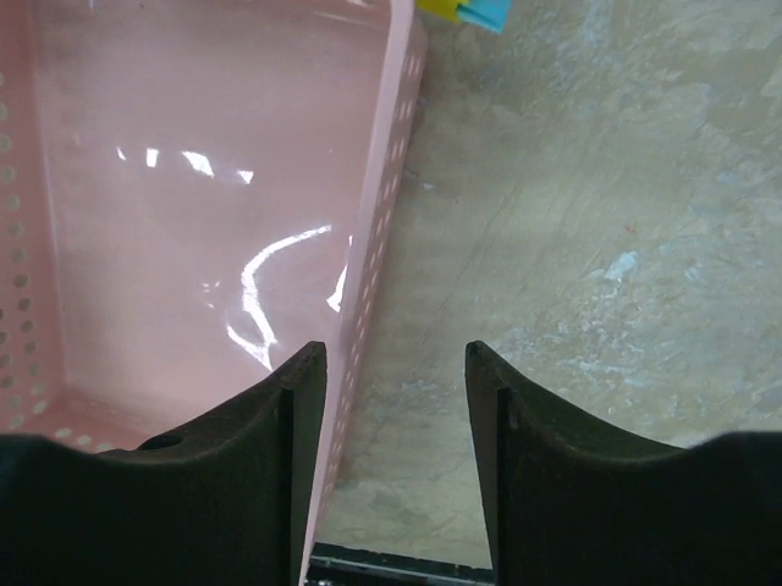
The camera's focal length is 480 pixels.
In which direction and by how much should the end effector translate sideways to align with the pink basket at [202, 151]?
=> 96 millimetres left
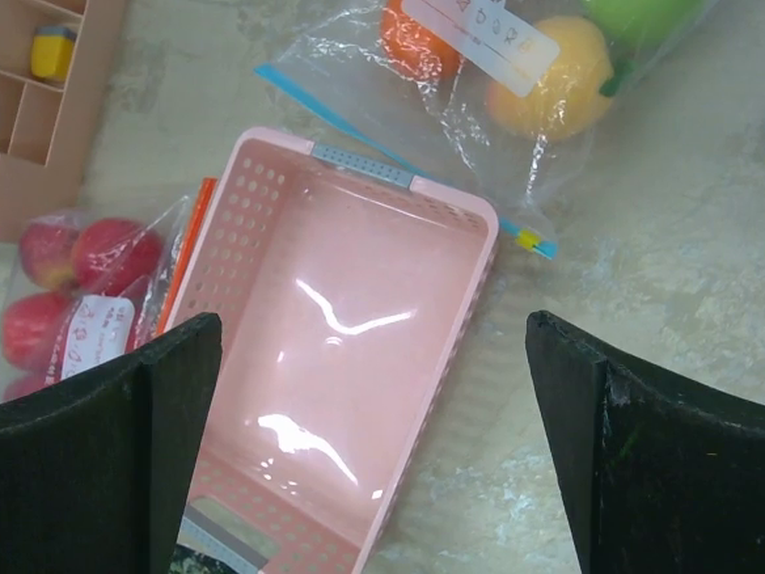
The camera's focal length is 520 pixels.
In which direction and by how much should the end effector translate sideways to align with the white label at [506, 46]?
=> 88 millimetres right
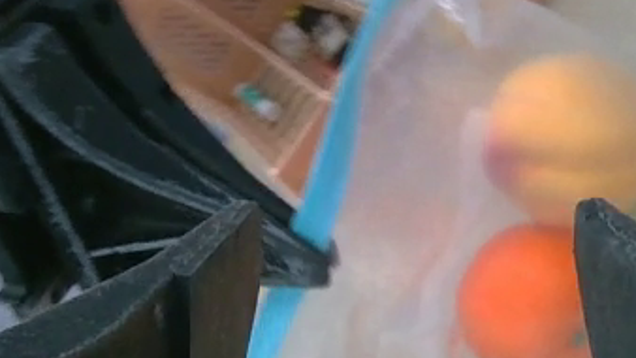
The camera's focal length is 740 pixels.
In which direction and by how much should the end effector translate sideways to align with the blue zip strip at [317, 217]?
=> 34 millimetres left
